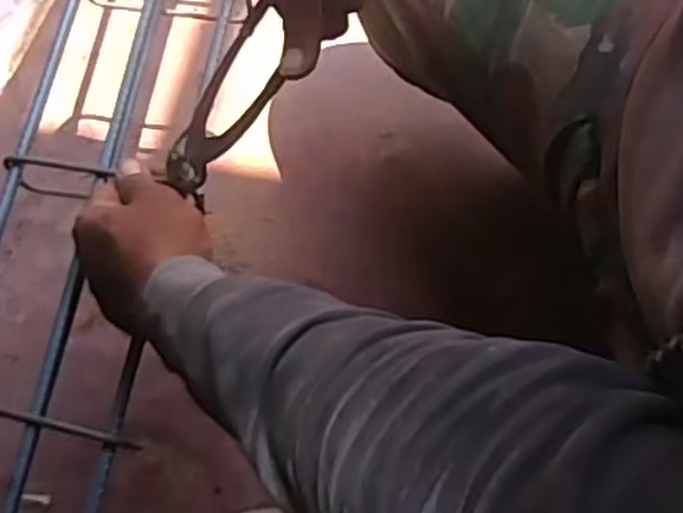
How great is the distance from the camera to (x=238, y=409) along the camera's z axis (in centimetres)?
36.1

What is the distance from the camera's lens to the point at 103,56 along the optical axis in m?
0.819

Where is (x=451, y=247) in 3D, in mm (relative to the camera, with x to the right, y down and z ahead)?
(106, -11, 809)

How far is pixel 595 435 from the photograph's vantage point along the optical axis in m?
0.255

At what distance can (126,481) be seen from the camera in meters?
0.720

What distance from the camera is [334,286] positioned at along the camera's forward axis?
793 millimetres

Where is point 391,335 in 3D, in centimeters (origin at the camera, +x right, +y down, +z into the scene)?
(2.0, 3.3, 34.9)

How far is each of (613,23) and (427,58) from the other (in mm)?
140

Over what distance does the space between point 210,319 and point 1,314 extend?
0.436 metres

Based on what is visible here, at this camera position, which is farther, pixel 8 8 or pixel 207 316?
pixel 8 8

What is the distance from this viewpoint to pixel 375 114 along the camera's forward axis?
0.816 metres

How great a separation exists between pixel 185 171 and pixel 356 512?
1.104 feet

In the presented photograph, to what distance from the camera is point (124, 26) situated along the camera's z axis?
2.699 feet

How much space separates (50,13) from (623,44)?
1.961ft

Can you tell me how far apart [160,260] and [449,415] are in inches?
9.26

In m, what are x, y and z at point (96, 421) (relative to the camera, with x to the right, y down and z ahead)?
(-0.225, 0.149, 0.729)

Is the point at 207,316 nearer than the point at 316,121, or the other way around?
the point at 207,316

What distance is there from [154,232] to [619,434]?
31.5 cm

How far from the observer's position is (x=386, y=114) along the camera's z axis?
32.15 inches

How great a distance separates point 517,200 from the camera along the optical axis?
0.816 meters
